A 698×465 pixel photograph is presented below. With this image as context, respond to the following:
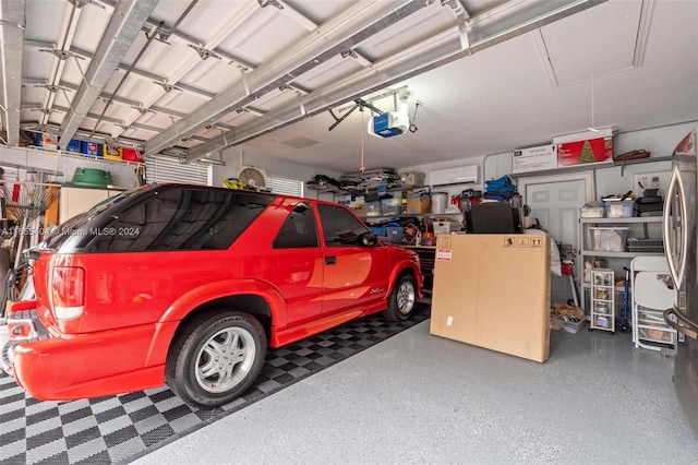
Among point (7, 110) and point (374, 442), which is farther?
point (7, 110)

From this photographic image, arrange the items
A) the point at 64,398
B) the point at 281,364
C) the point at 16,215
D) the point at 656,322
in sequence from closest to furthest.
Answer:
the point at 64,398
the point at 281,364
the point at 656,322
the point at 16,215

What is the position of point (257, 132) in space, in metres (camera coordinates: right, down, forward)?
(-1.16, -1.27, 3.84)

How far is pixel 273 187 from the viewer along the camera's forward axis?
630 centimetres

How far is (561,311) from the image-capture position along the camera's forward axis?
4.04 meters

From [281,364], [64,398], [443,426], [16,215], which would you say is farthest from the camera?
[16,215]

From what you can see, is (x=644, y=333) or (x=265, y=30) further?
(x=644, y=333)

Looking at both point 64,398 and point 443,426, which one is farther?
point 443,426

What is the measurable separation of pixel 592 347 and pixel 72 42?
5633 millimetres

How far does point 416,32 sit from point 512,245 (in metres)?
2.21

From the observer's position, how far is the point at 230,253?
2.14m

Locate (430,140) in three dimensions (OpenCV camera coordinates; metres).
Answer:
(1.31, -1.49, 4.89)

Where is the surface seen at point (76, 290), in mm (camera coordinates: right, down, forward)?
(-1408, 302, 1565)

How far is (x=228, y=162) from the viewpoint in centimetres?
553

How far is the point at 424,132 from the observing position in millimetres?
4520

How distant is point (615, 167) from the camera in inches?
178

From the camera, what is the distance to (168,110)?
11.8 ft

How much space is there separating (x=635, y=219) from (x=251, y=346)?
4.73 metres

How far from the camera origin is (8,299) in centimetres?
311

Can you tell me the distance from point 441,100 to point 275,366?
3287mm

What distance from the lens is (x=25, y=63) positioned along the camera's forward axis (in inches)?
105

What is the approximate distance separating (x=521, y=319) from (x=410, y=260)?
1611 mm

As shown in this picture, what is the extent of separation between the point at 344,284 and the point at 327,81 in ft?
6.62
